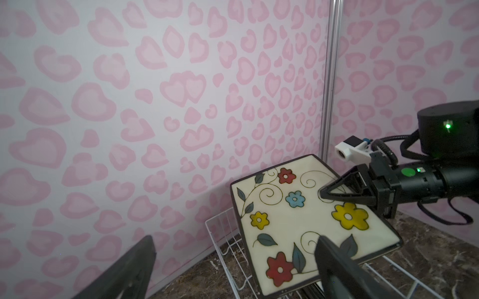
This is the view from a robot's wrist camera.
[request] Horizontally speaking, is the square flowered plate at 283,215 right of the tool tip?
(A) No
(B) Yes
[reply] B
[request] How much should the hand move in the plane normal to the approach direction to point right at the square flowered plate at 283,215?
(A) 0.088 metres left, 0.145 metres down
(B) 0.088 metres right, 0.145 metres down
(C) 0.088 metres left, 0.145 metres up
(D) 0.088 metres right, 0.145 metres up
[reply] B
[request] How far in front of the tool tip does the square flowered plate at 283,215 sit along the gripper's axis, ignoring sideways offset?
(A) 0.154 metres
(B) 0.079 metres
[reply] A
